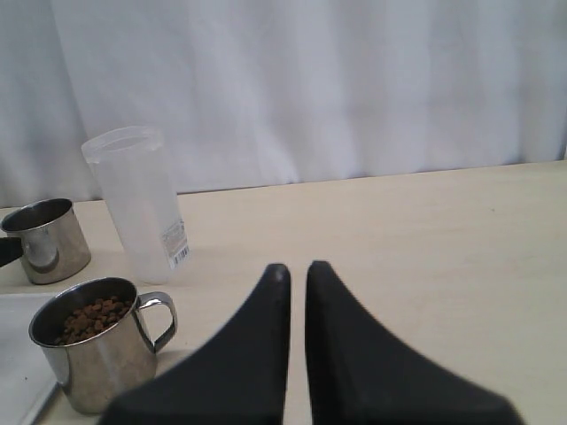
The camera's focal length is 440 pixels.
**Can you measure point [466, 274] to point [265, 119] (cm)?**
37.2 cm

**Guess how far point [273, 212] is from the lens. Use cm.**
66.6 cm

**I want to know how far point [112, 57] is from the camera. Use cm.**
65.4 cm

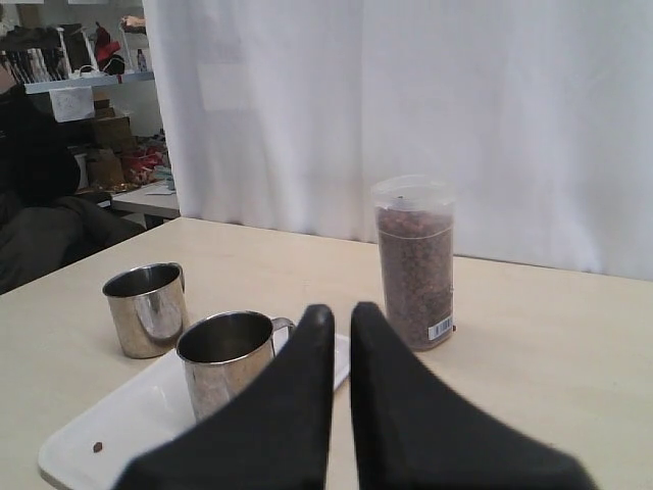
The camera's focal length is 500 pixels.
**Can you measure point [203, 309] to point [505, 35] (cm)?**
50.1 cm

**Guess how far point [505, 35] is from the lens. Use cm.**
59.8 cm

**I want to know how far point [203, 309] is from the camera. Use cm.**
65.3 cm

